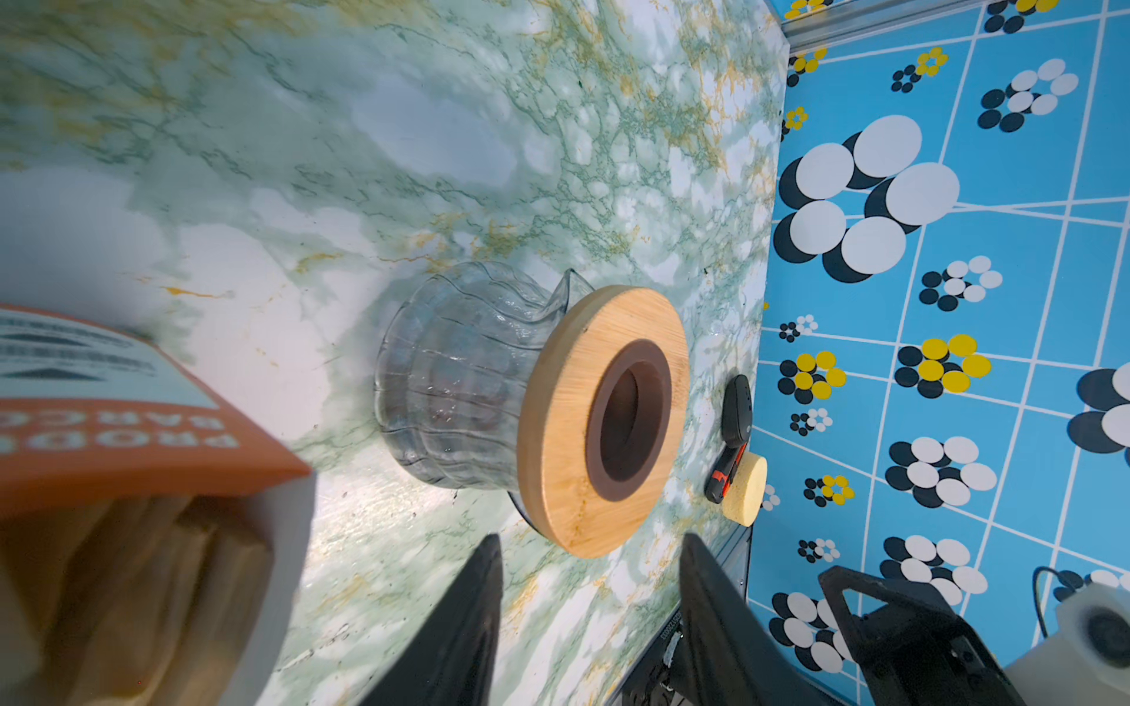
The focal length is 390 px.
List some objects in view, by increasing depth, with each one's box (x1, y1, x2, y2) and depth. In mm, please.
- round wooden lid: [517, 286, 689, 558], 141 mm
- black plastic object: [819, 567, 1024, 706], 240 mm
- yellow round object: [962, 354, 992, 378], 528 mm
- yellow round object: [949, 334, 978, 358], 537 mm
- black plastic object: [722, 374, 752, 448], 539 mm
- yellow round object: [942, 371, 971, 393], 546 mm

